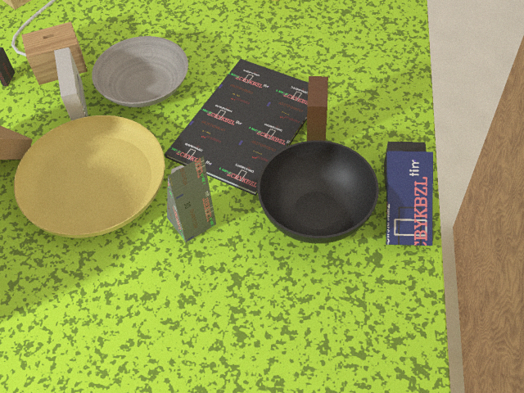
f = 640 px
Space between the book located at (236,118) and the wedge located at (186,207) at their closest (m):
0.04
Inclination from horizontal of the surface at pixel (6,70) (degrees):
90
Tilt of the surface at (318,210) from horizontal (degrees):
0
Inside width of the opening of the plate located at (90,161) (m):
0.20
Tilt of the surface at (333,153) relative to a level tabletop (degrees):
72
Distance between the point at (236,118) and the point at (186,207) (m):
0.22
